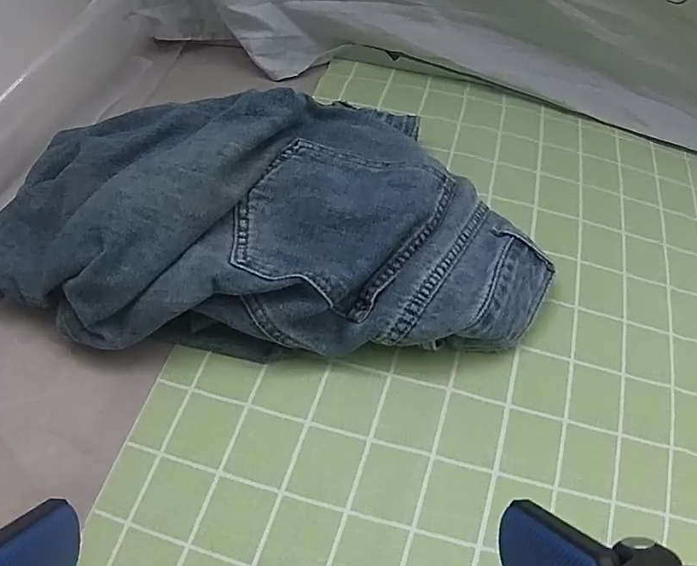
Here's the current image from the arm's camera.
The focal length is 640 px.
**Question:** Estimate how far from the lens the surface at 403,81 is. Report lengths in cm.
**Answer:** 60.0 centimetres

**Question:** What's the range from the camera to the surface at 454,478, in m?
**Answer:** 0.358 metres

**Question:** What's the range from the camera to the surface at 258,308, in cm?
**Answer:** 37.6 centimetres

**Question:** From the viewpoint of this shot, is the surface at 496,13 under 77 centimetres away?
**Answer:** Yes

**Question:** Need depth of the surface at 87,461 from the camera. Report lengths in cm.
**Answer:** 34.4 centimetres

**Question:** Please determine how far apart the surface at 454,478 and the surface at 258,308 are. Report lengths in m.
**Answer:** 0.150 metres

